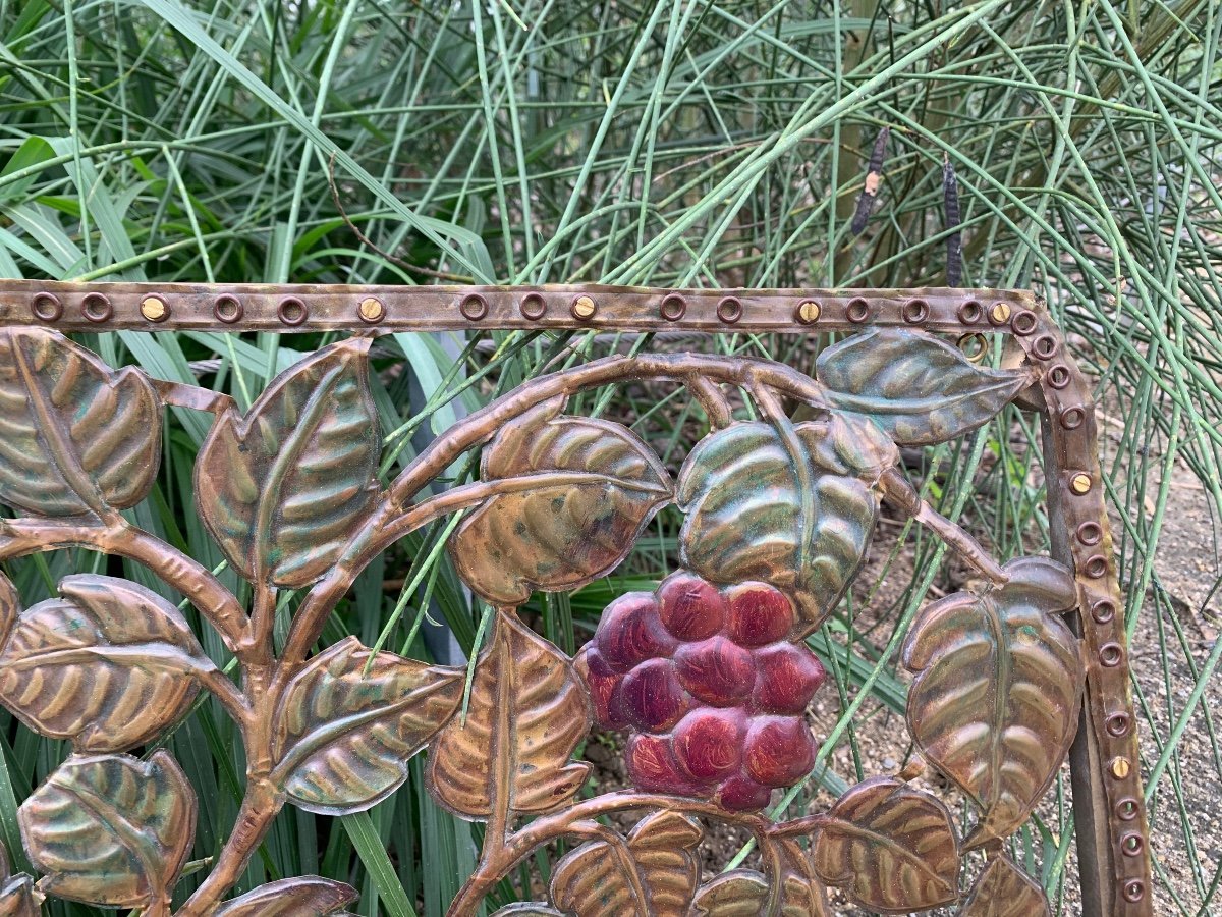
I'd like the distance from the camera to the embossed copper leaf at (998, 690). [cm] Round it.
52

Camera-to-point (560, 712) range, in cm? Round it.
50

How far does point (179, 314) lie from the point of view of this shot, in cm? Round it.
46

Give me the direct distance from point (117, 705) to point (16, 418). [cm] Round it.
11

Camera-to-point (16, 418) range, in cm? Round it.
46

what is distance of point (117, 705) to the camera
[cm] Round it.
47

